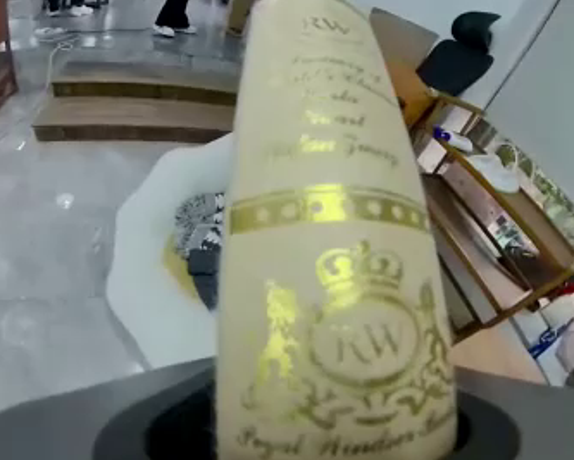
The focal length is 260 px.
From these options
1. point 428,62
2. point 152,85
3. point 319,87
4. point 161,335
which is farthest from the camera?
point 152,85

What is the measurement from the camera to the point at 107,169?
3.598 ft

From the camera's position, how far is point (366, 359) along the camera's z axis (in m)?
0.044

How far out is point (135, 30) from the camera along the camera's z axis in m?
1.783

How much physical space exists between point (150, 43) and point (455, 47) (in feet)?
6.797

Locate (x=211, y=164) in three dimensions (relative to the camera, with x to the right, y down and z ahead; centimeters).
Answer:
(-24.5, -21.0, 81.6)

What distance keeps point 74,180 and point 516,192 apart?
1.780m

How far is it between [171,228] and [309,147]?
29.97 inches

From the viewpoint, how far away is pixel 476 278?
0.679 meters

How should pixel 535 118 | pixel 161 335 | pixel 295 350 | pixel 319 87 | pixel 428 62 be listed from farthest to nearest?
1. pixel 428 62
2. pixel 535 118
3. pixel 161 335
4. pixel 319 87
5. pixel 295 350

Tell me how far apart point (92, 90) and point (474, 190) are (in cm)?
212.4

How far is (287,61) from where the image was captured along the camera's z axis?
0.076 meters

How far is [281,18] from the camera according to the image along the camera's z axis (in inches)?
3.45

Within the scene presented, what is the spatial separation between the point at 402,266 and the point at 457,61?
4.392 ft

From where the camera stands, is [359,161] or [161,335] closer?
[359,161]

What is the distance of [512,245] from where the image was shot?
87.5 centimetres

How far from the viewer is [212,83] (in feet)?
5.083

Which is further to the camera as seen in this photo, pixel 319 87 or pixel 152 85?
pixel 152 85

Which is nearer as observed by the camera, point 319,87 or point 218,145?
point 319,87

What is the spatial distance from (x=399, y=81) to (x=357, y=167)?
1.249 metres

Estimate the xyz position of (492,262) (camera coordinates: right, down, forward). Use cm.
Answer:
(75.3, 12.2, 78.9)

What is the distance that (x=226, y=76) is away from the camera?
1671mm

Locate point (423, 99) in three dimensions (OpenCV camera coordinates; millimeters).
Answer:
(503, -497, 837)
